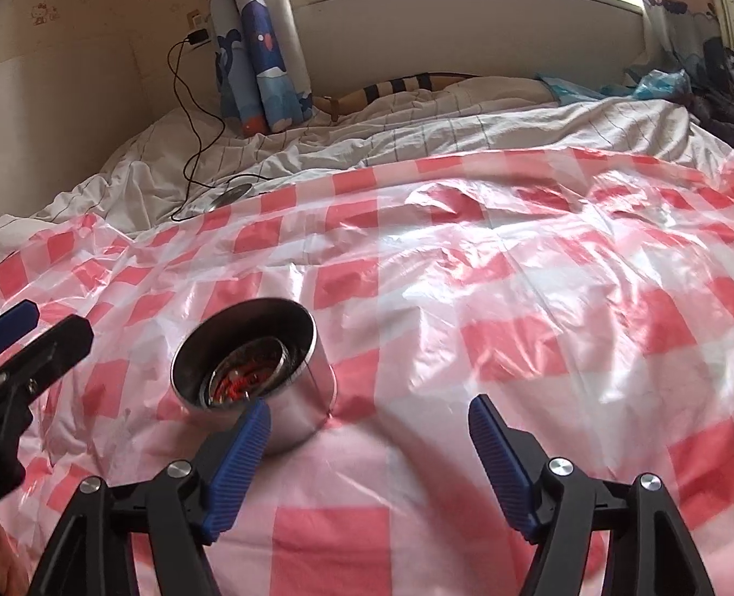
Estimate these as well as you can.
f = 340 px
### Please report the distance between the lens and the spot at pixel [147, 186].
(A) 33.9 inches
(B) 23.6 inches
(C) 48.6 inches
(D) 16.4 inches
(B) 23.6 inches

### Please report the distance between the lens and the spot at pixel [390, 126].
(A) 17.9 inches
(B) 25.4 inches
(B) 25.4 inches

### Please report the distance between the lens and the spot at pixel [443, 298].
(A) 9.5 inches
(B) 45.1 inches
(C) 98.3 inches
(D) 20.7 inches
(A) 9.5 inches

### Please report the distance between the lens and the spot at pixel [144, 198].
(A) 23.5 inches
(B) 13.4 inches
(A) 23.5 inches

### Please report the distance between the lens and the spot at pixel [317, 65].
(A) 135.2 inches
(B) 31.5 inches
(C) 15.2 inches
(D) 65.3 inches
(B) 31.5 inches

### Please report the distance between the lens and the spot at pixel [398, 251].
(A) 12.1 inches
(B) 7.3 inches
(A) 12.1 inches

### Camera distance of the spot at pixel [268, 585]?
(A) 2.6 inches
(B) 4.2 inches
(B) 4.2 inches

